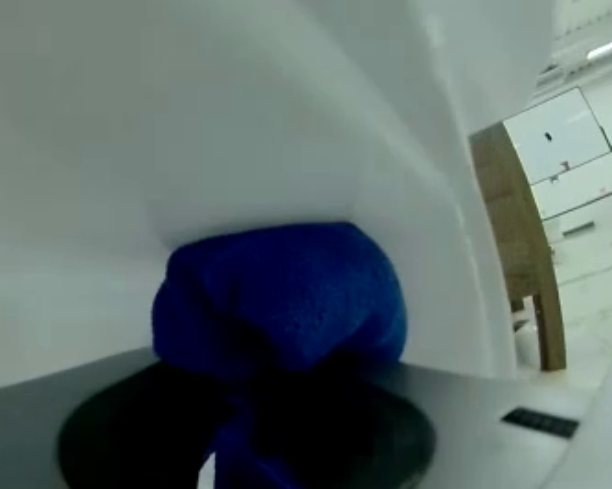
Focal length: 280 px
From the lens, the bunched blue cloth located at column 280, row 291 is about 8.5 centimeters away.
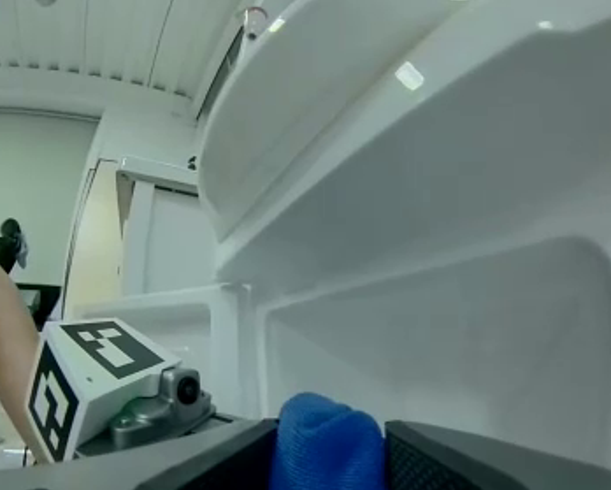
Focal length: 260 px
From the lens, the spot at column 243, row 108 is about 10.8 centimeters away.
